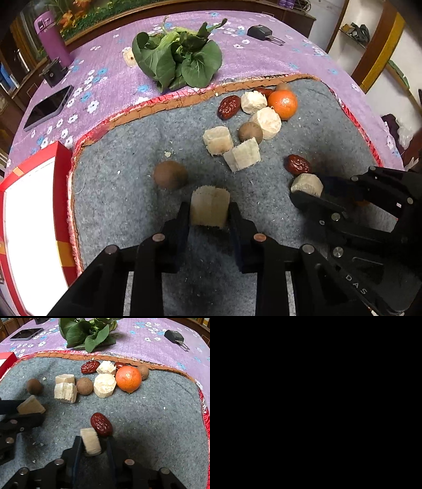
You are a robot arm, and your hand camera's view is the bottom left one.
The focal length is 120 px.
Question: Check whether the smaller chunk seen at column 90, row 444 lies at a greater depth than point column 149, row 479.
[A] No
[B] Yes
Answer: B

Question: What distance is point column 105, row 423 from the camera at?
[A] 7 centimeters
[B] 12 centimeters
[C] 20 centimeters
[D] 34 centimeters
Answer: B

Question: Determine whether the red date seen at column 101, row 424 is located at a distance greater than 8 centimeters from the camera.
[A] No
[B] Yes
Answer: B

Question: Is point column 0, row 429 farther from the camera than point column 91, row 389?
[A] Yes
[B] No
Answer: B

